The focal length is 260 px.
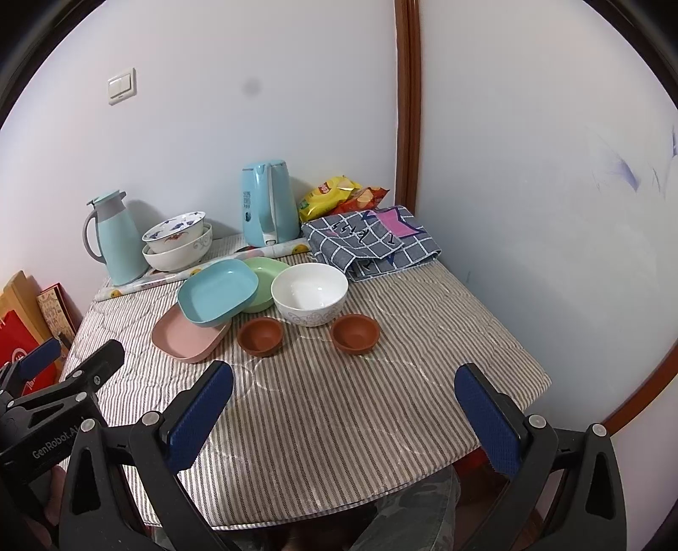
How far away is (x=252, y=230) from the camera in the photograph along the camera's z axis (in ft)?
1.907

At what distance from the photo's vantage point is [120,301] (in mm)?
457

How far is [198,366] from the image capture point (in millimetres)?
344

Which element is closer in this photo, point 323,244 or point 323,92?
point 323,244

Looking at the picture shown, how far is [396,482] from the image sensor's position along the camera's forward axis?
0.226 metres

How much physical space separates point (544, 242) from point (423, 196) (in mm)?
435

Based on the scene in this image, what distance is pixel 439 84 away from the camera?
1.631 ft

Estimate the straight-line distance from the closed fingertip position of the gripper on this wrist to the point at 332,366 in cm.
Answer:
23.7

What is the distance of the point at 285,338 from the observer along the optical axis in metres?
0.395

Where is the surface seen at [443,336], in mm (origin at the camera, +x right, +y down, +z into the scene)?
(160, 76, 394)

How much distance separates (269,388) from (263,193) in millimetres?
369

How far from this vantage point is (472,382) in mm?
91

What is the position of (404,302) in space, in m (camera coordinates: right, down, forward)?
(0.107, 0.025, 0.460)

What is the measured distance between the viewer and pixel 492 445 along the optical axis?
0.069 meters

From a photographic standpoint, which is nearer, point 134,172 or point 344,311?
point 344,311

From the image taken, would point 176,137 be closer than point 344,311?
No

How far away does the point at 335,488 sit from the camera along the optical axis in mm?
223

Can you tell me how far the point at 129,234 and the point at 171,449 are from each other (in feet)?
2.209

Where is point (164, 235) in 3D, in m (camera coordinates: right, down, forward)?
(-0.485, -0.144, 0.569)

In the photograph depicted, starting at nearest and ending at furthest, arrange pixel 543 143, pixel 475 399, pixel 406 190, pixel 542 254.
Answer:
pixel 475 399
pixel 543 143
pixel 542 254
pixel 406 190

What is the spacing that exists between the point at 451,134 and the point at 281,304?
576 mm

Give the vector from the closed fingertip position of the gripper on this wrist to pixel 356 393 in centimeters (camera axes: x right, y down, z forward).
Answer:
(1.4, 10.0, 19.0)

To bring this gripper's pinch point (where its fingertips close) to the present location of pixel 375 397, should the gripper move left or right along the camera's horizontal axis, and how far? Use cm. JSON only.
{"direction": "right", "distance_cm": 3.9}

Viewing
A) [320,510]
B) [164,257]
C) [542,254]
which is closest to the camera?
[320,510]

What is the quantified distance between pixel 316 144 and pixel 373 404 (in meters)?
0.651

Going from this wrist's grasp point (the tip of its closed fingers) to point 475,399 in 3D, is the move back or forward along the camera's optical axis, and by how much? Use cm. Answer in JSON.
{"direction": "back", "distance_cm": 4.2}

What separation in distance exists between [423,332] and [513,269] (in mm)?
277
